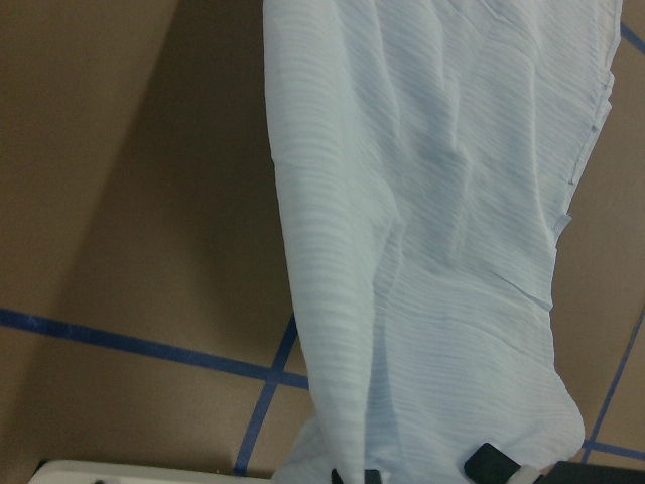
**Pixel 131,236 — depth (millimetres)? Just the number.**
288

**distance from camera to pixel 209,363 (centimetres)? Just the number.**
32.2

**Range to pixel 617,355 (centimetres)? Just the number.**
50.7

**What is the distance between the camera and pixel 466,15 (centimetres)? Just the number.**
34.8

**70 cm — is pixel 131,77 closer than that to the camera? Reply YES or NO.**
YES

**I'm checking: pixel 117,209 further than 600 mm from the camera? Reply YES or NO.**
NO

